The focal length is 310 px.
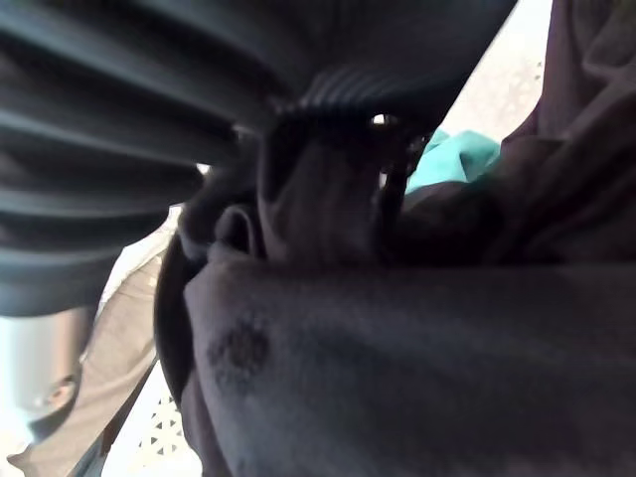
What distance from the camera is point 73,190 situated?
0.185 feet

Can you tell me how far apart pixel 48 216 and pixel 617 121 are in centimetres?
13.8

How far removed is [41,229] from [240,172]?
0.051 metres

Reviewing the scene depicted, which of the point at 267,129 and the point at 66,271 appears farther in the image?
the point at 66,271

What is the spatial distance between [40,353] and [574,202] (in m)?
0.171

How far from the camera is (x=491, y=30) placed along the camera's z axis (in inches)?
2.71

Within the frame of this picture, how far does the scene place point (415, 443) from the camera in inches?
1.85

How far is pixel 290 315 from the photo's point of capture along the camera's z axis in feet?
0.198

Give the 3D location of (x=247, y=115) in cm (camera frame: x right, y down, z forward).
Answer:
(-1.1, -2.7, 6.1)

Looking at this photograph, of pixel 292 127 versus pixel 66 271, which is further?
pixel 66 271

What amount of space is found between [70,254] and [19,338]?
0.058 meters

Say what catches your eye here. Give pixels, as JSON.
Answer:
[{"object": "teal garment", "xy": [452, 158]}]

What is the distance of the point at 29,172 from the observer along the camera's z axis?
62 millimetres

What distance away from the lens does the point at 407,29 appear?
63 millimetres

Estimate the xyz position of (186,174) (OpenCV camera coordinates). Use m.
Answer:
(-0.025, -0.017, 0.068)

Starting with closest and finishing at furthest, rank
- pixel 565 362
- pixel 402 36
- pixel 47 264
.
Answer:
1. pixel 565 362
2. pixel 402 36
3. pixel 47 264

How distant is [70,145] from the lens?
6.1cm

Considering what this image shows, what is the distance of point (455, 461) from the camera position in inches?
1.76
